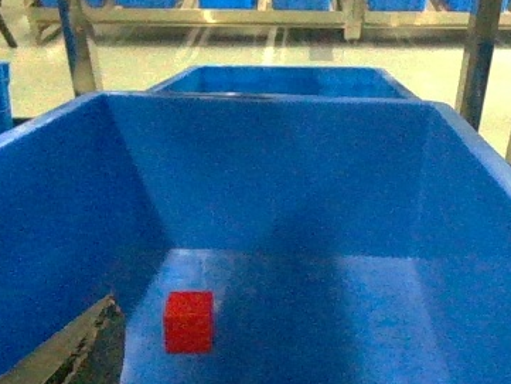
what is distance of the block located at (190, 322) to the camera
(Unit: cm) 43.6
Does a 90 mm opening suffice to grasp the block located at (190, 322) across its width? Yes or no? Yes
